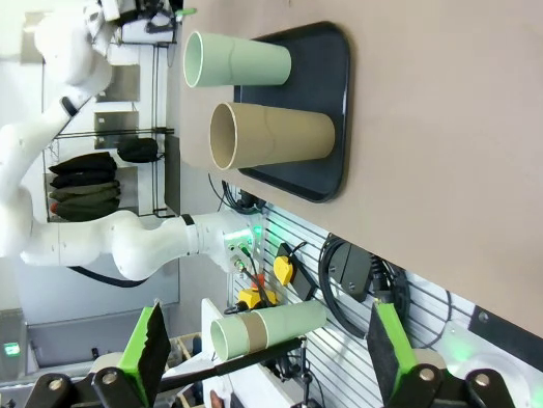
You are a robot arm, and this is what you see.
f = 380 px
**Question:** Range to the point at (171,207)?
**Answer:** Somewhere near 4.33 metres.

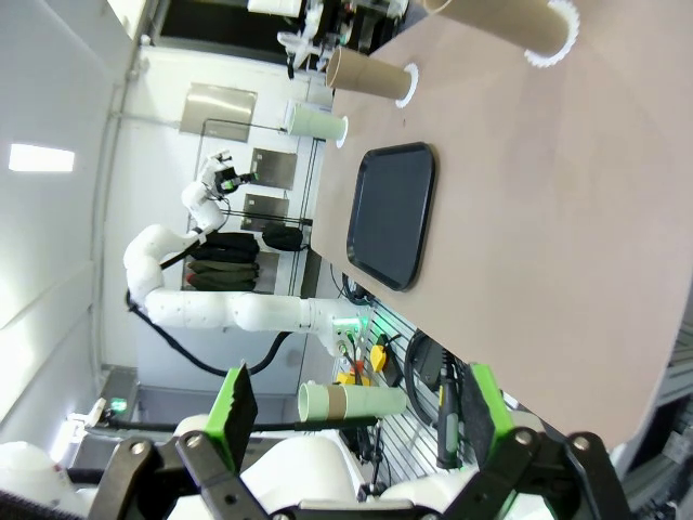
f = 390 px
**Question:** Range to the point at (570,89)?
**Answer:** Somewhere near 0.35 metres.

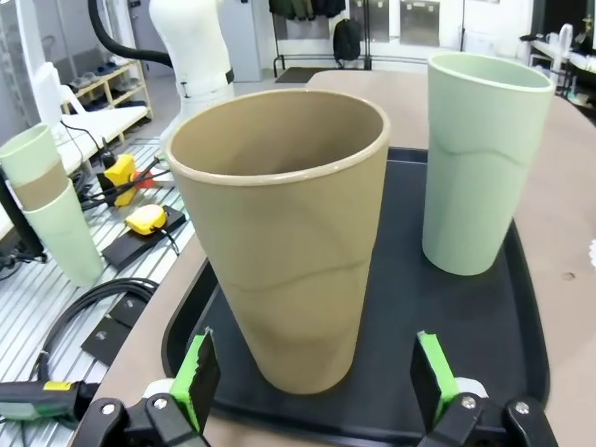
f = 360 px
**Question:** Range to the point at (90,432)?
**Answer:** Somewhere near 0.07 metres.

